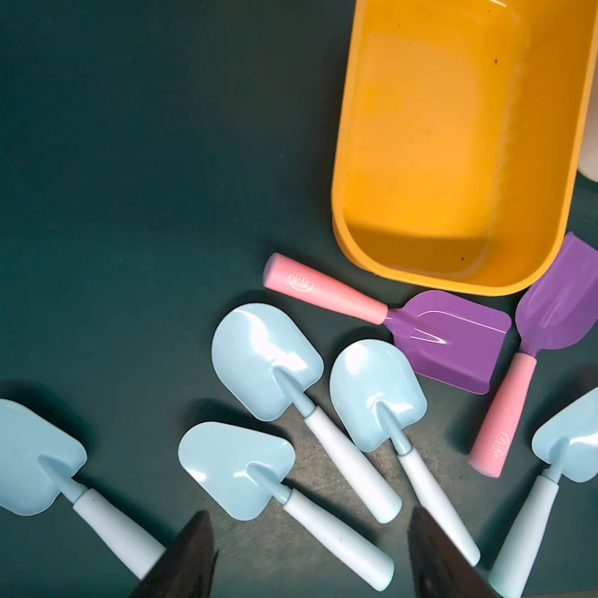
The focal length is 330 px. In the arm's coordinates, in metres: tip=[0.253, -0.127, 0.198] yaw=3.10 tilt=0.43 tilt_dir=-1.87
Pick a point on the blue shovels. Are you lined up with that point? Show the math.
Blue shovels: at (265, 357)
Where the gripper would land: (287, 367)
Gap right in the picture ≈ -0.017 m
Gap up in the picture ≈ 0.008 m
Picture right, in the arm's axes = (cos(yaw), sin(yaw)) = (cos(3.10), sin(3.10)) = (-0.999, 0.042)
Picture up, in the arm's axes = (-sin(yaw), cos(yaw)) = (-0.042, -0.999)
Move = gap right × picture right + gap up × picture up = -0.017 × (-0.999, 0.042) + 0.008 × (-0.042, -0.999) = (0.017, -0.009) m
Target = tip + move = (0.253, -0.127) + (0.017, -0.009) = (0.270, -0.136) m
Length of the move = √(0.017² + (-0.009)²) = 0.019 m
Lined up (within 0.02 m)? 0.019 < 0.02, so yes
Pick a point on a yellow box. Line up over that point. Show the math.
Yellow box: at (459, 285)
Where the gripper would land: (287, 367)
Gap right in the picture ≈ 0.114 m
Gap up in the picture ≈ 0.061 m
Picture right, in the arm's axes = (cos(yaw), sin(yaw)) = (cos(3.10), sin(3.10)) = (-0.999, 0.042)
Picture up, in the arm's axes = (-sin(yaw), cos(yaw)) = (-0.042, -0.999)
Move = gap right × picture right + gap up × picture up = 0.114 × (-0.999, 0.042) + 0.061 × (-0.042, -0.999) = (-0.116, -0.056) m
Target = tip + move = (0.253, -0.127) + (-0.116, -0.056) = (0.137, -0.183) m
Length of the move = √((-0.116)² + (-0.056)²) = 0.129 m
Lined up before moving (within 0.02 m)? 0.129 ≥ 0.02, so no
